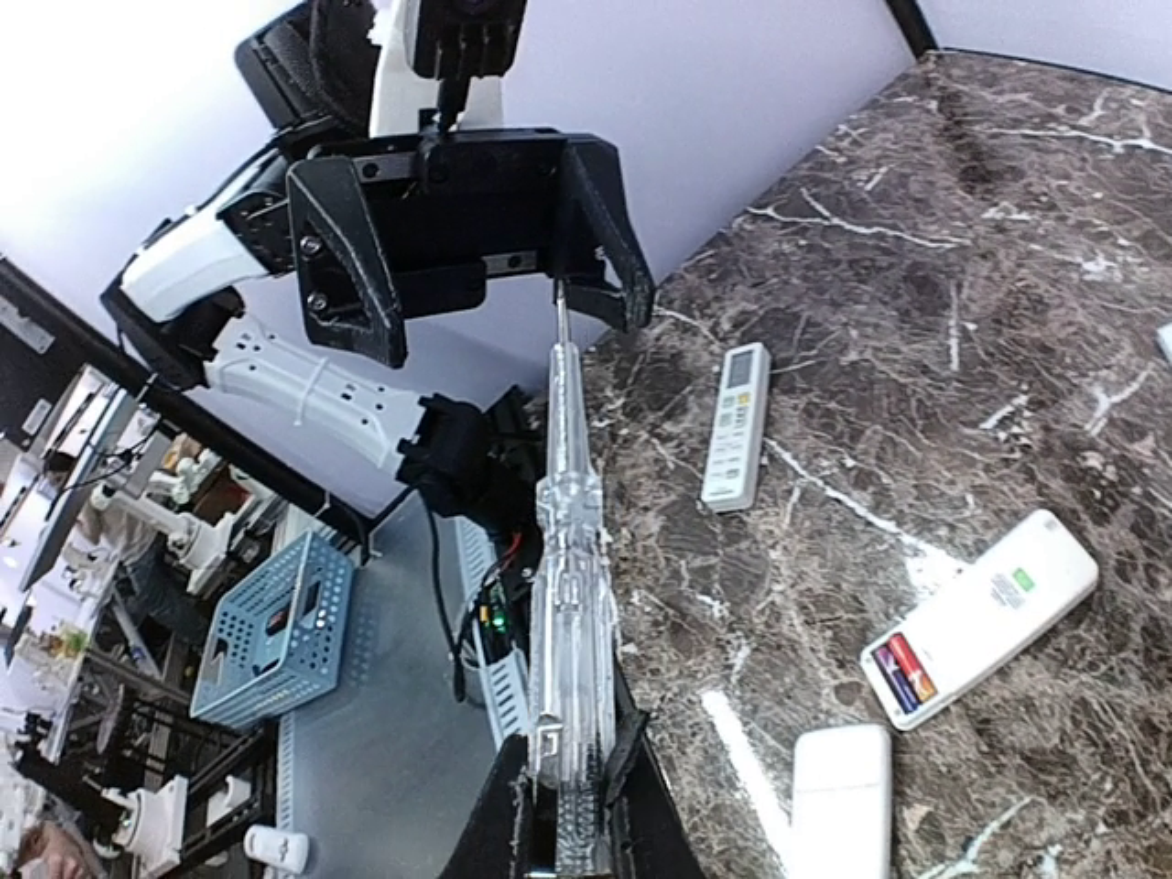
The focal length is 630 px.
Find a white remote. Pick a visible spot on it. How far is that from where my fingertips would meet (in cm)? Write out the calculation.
Where the fingertips would meet: at (570, 759), depth ≈ 9.4 cm
White remote: at (738, 425), depth ≈ 46.6 cm
Forward = object depth - fingertip depth = 46.6 - 9.4 = 37.2 cm
Right of the fingertips ≈ 12.9 cm
Down from the fingertips ≈ -6.3 cm
Total distance = √(forward² + right² + down²) = √(37.2² + 12.9² + (-6.3)²) = 39.9 cm
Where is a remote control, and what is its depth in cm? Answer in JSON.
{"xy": [986, 614], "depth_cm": 27.0}
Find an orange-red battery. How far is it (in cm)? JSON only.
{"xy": [909, 663], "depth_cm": 28.8}
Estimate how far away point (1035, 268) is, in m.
0.365
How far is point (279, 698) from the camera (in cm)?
67.0
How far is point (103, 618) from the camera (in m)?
2.547
